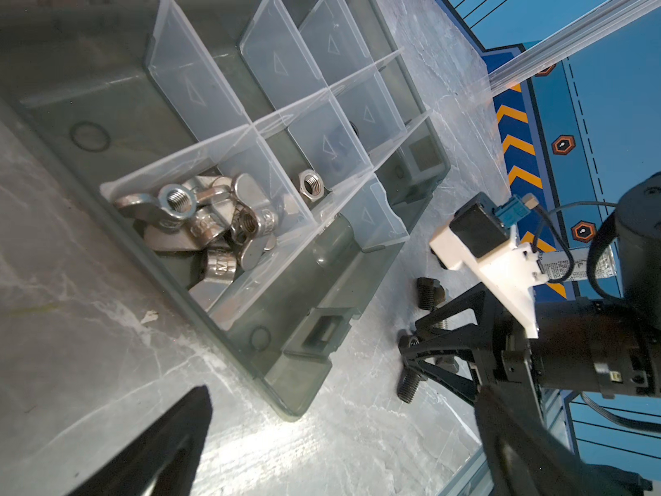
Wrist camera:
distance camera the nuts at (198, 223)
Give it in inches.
6.1 inches
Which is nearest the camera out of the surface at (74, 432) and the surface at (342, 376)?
the surface at (74, 432)
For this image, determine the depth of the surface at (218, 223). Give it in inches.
6.3 inches
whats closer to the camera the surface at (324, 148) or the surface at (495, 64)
the surface at (324, 148)
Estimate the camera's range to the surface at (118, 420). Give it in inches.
5.6 inches
